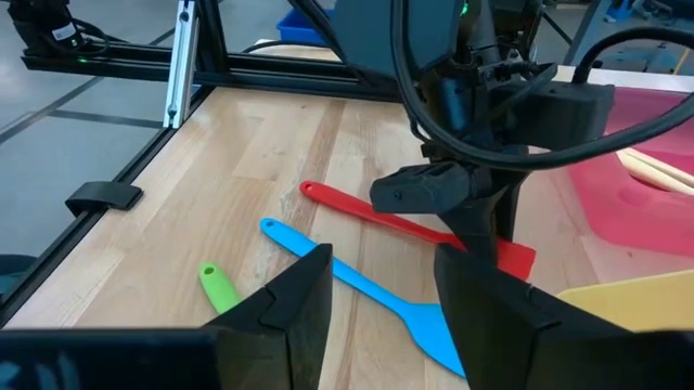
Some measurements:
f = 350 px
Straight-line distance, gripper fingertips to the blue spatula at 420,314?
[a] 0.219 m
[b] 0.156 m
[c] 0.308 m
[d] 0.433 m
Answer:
[b]
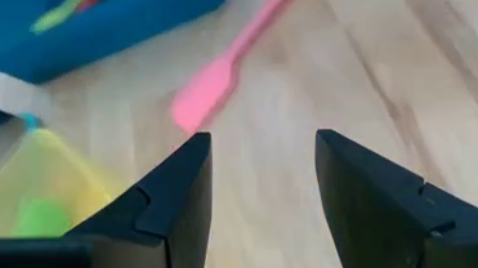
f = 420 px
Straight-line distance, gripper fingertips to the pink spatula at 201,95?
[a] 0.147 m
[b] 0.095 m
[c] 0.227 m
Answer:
[c]
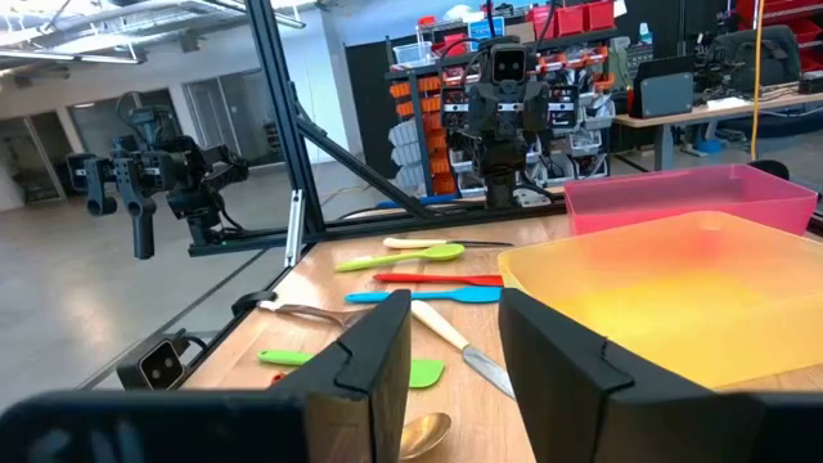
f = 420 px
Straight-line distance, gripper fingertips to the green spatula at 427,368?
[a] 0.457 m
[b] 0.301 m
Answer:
[b]
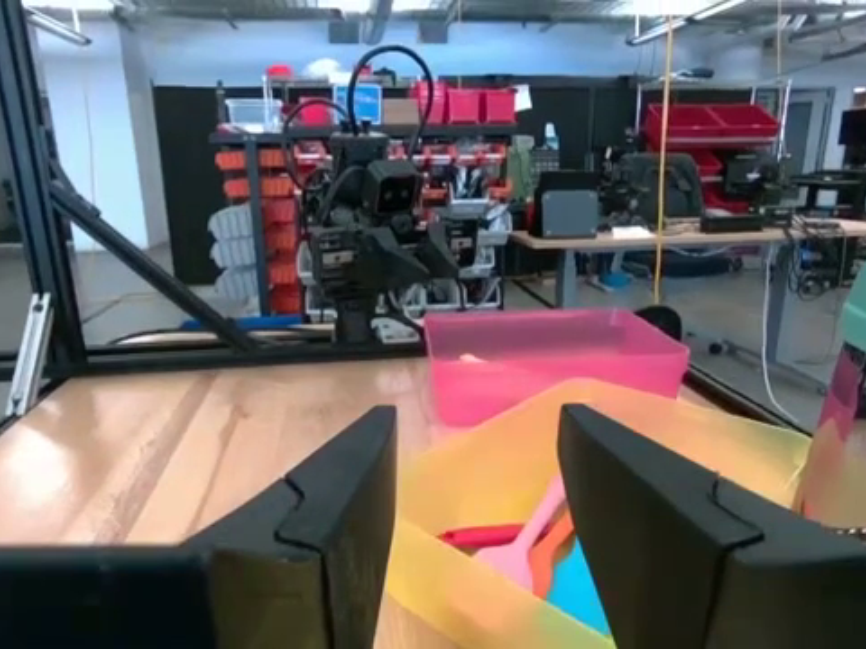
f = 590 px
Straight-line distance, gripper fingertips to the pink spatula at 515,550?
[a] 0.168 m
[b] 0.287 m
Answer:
[b]
